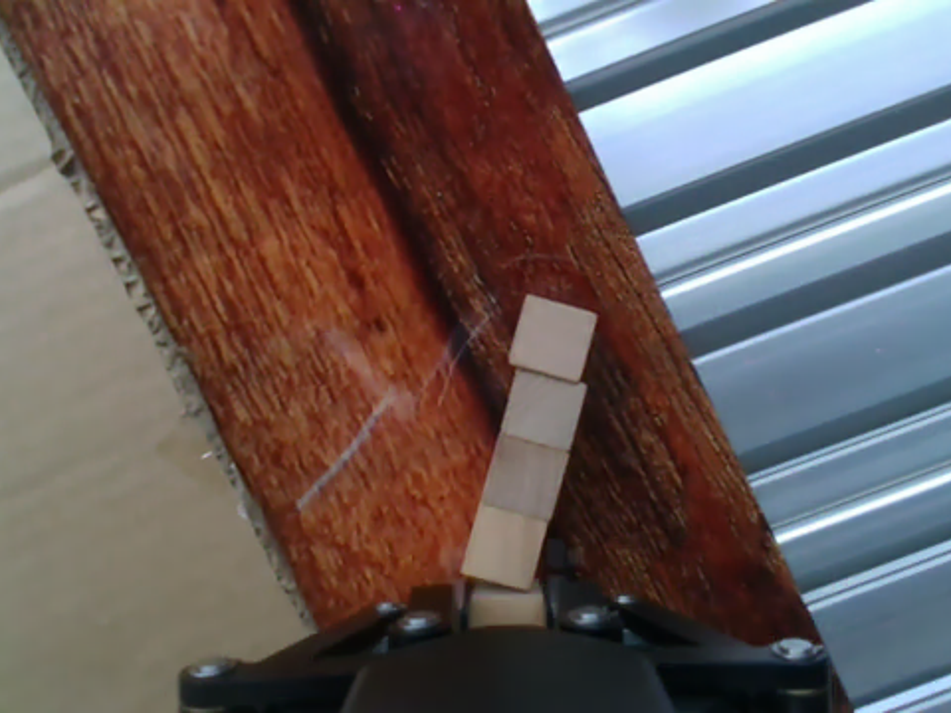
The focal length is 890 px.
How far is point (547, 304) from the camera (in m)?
0.241
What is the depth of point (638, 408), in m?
0.262
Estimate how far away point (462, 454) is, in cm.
26.2
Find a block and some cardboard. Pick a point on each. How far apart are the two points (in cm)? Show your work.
Block: at (557, 325), depth ~ 24.1 cm
Cardboard: at (76, 575), depth ~ 25.5 cm
Offset in the image plane ~ 15.3 cm
Depth offset = 25.5 - 24.1 = 1.4 cm
Distance = sqrt(offset in the image plane**2 + depth offset**2) = sqrt(15.3**2 + 1.4**2) = 15.4 cm
